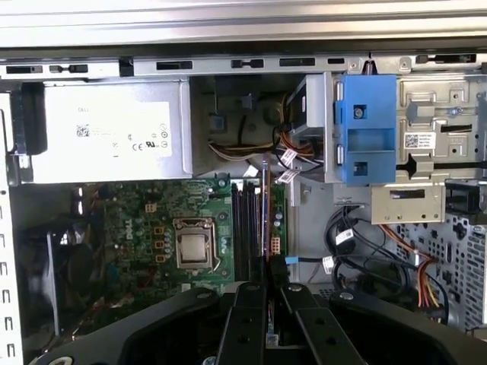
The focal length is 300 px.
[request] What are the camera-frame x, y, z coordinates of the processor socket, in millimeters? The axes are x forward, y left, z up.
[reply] (388, 61, -84)
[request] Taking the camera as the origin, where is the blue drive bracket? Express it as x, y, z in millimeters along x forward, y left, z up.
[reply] (228, -93, 56)
